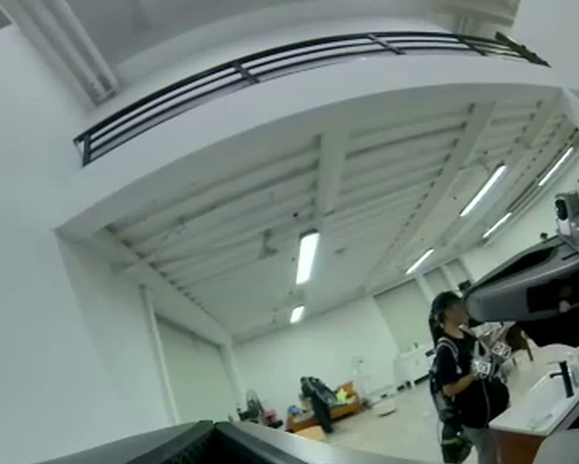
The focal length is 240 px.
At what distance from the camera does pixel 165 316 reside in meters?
2.715

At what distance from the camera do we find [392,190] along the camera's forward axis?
3.140m

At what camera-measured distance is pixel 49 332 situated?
705 millimetres

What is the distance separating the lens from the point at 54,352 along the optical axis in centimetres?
67.6

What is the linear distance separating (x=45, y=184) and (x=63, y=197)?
16.6cm

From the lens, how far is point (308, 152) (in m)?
2.113

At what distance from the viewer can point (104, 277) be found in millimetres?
1443

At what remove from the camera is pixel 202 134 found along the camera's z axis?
4.570ft

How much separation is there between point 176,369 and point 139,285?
1155 mm

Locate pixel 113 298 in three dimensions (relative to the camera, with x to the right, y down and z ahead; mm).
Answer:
(-1297, 448, 1450)

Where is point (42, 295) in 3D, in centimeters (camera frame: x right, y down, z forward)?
(-119.4, 24.0, 77.1)

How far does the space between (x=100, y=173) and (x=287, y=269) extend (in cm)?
285.3

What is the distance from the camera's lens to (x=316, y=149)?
6.964ft

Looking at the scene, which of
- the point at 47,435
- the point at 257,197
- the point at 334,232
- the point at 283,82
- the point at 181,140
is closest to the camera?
the point at 47,435

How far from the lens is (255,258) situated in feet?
10.053

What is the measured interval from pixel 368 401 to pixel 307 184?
5002 millimetres

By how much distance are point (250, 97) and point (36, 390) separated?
1.971 m

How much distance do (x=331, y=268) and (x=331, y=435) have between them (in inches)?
126.38

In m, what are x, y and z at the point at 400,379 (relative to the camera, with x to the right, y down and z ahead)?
(2.841, 3.214, 5.150)

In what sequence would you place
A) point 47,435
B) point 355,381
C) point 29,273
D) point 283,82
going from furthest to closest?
point 355,381
point 283,82
point 29,273
point 47,435

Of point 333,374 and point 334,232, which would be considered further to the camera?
point 333,374

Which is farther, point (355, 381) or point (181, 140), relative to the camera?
point (355, 381)

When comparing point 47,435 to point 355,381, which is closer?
point 47,435
